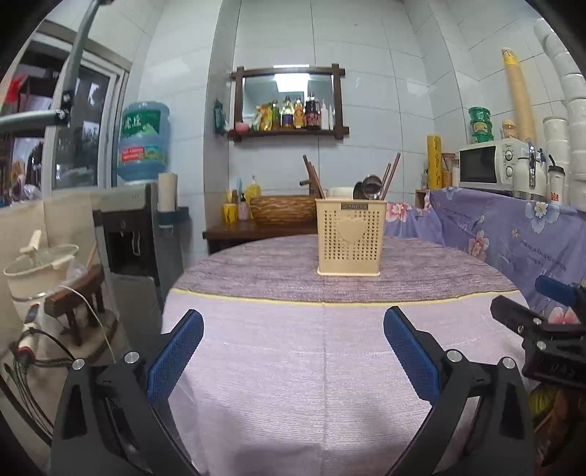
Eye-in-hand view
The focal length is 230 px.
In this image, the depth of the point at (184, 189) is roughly 41 in.
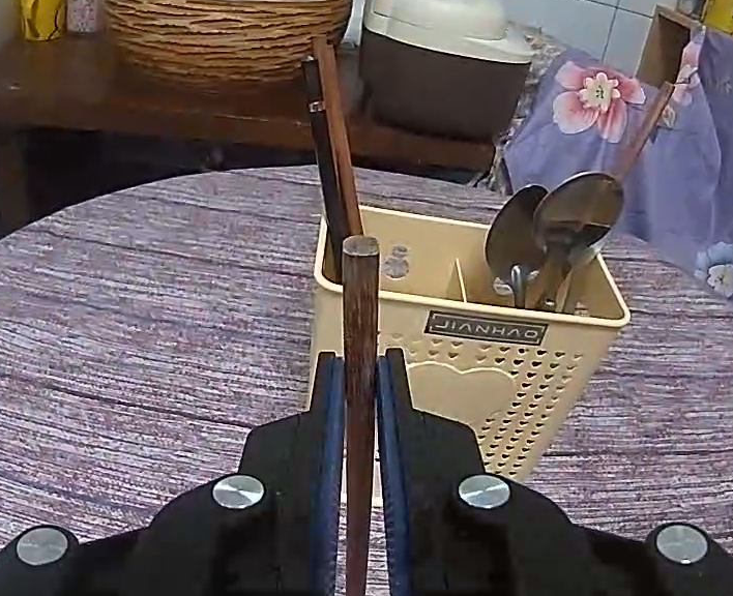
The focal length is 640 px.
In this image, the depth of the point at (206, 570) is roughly 3 in.
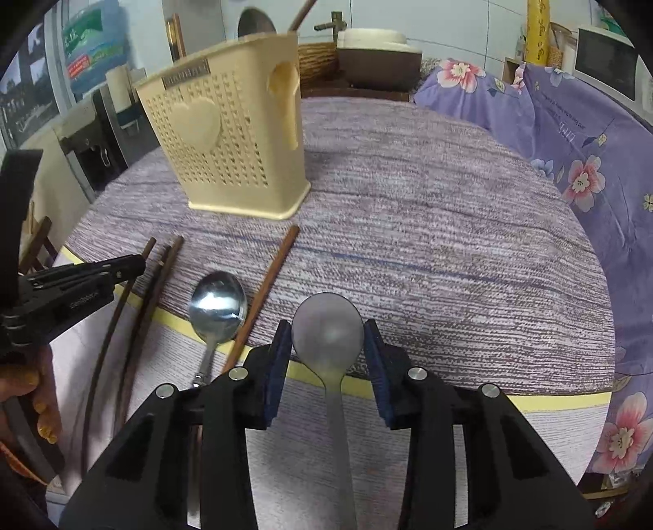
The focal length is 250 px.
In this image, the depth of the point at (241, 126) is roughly 6 in.
